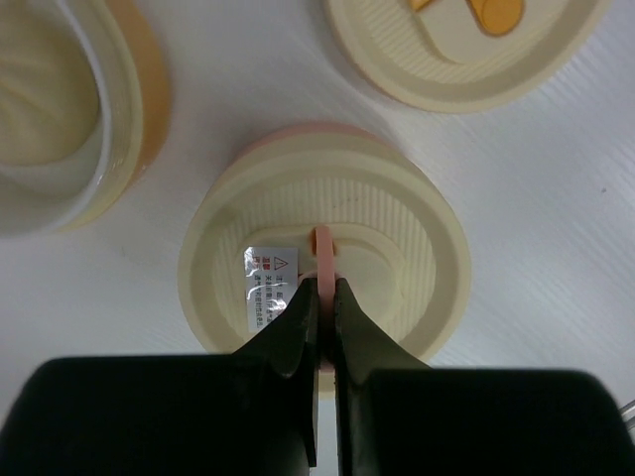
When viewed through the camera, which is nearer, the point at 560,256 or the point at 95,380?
the point at 95,380

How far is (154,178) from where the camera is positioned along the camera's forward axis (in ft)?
0.637

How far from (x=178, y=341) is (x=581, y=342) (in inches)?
10.32

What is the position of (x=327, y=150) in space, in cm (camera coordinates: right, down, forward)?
(0.2, -3.0, 13.3)

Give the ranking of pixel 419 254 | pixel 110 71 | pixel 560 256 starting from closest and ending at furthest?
pixel 110 71
pixel 419 254
pixel 560 256

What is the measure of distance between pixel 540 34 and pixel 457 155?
60mm

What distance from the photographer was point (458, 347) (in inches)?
9.90

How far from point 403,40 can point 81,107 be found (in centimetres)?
13.0

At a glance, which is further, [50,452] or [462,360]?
[462,360]

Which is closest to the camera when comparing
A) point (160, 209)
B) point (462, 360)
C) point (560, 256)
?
point (160, 209)

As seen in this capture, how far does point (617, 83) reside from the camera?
18.0 cm

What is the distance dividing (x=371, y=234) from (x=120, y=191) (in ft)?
0.330

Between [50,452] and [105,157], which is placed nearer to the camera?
[50,452]

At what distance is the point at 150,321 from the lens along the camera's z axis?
0.769 feet

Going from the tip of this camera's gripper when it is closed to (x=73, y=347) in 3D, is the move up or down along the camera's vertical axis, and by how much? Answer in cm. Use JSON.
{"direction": "down", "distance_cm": 5.0}

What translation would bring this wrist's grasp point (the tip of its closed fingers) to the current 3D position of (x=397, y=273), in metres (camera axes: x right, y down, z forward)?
(0.028, -0.006, 0.002)

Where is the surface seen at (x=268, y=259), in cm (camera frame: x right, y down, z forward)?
(-2.1, 0.8, 14.7)

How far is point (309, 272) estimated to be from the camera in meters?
0.148

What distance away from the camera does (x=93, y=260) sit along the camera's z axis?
0.703ft

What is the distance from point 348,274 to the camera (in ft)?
0.486

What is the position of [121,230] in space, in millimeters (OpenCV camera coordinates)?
(-108, -4, 207)

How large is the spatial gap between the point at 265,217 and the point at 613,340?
251mm

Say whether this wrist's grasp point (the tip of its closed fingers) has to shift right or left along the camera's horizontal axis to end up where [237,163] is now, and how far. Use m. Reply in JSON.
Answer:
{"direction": "left", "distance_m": 0.033}

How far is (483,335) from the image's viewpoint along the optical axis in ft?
0.812

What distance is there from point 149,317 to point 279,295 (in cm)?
12.1

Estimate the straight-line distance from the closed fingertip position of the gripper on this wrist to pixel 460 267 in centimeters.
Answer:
5.4

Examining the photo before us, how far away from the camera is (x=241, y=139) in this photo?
187 millimetres
